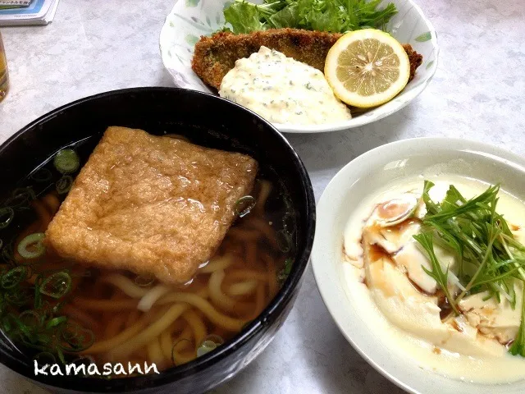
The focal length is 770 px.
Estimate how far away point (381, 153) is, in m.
0.45
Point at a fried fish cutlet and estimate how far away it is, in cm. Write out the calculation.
Position in the image: (278, 40)
Endpoints: (194, 53), (409, 45)
Size in the image = √((409 − 194)² + (53 − 45)²) = 215 px
Real size ≈ 15.5 cm
Depth = focal length × real size / size in the image = 770 × 15.5 / 215 = 55.5 cm
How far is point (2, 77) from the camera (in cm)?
53.0
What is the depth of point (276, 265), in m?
0.38
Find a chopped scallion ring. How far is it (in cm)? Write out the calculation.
Position in the image: (57, 285)
Endpoints: (40, 292), (70, 278)
Size in the image = √((70 − 40)² + (292 − 278)²) = 33 px
Real size ≈ 1.6 cm
Depth = focal length × real size / size in the image = 770 × 1.6 / 33 = 37.3 cm
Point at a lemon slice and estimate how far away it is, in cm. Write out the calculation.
Position in the image: (367, 68)
Endpoints: (325, 72), (409, 63)
Size in the image = √((409 − 325)² + (72 − 63)²) = 84 px
Real size ≈ 5.8 cm
Depth = focal length × real size / size in the image = 770 × 5.8 / 84 = 53.2 cm
